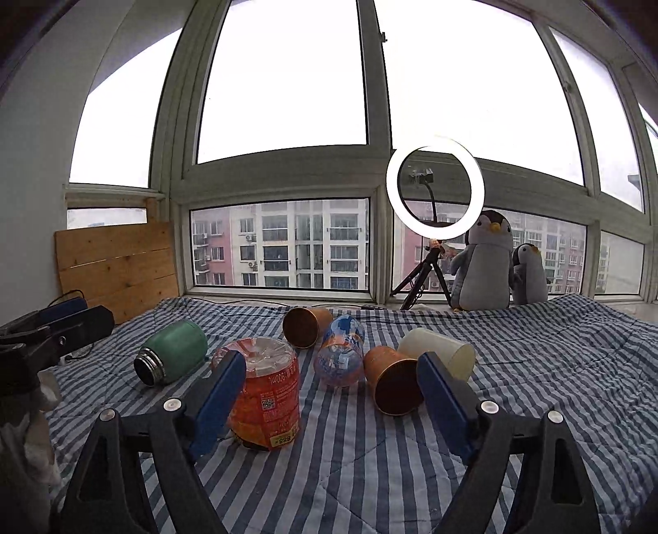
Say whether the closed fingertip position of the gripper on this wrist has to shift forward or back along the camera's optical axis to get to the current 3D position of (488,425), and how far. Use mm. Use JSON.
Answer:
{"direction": "back", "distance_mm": 70}

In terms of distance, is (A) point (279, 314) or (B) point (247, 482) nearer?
(B) point (247, 482)

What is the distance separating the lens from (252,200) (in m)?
0.729

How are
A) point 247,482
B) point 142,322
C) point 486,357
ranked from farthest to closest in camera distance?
1. point 142,322
2. point 486,357
3. point 247,482

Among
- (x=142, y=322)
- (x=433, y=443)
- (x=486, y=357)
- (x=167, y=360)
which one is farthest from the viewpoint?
(x=142, y=322)

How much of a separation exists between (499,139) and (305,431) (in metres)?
0.934

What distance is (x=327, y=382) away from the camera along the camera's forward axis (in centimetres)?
32.4

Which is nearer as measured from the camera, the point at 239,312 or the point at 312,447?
the point at 312,447

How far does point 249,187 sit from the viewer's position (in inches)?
27.36

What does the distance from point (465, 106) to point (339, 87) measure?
411 mm

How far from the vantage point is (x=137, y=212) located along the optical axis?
2.090 ft

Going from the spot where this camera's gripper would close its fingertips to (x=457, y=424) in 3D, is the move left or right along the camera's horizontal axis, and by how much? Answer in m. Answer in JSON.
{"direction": "right", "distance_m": 0.042}

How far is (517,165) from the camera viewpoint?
60.8cm

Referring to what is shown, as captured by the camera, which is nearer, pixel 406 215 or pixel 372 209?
pixel 406 215

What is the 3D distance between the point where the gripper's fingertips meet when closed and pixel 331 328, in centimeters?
25.9

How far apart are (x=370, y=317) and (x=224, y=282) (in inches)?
21.48

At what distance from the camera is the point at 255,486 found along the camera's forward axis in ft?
0.525

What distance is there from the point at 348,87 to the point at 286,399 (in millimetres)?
825

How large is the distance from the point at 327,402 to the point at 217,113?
3.023 feet

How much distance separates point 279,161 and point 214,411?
72.2 centimetres

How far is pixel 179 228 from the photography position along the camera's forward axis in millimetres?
771

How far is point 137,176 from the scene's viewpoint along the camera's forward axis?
613mm

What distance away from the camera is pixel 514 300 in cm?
60.5

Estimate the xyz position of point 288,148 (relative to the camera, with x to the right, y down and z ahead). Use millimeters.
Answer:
(-119, -396, 656)

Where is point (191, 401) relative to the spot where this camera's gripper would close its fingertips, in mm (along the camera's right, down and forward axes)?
(-50, 5, -56)

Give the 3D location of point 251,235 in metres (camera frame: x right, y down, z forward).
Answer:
(-0.253, -0.163, 0.789)

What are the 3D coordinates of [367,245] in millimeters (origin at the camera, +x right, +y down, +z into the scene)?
(111, -118, 748)
